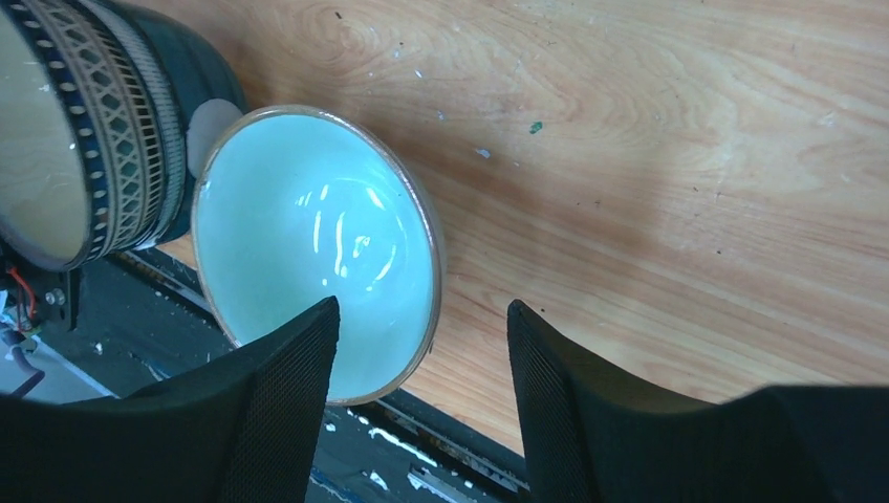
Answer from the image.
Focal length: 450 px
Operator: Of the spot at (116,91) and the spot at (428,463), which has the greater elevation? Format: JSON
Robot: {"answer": "spot at (116,91)"}
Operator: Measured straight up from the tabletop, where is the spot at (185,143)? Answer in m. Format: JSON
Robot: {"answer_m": 0.063}
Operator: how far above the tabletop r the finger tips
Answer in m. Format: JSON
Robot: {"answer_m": 0.070}
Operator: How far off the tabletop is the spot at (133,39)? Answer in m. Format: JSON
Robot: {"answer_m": 0.069}
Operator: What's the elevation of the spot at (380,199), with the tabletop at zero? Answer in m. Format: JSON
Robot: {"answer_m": 0.029}
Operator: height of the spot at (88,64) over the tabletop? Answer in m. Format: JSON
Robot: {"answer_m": 0.092}
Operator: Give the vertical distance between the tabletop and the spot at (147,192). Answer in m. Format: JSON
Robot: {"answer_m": 0.079}
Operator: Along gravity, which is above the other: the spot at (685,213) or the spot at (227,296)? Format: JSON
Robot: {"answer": "spot at (227,296)"}
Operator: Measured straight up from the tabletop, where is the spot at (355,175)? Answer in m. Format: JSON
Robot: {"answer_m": 0.034}
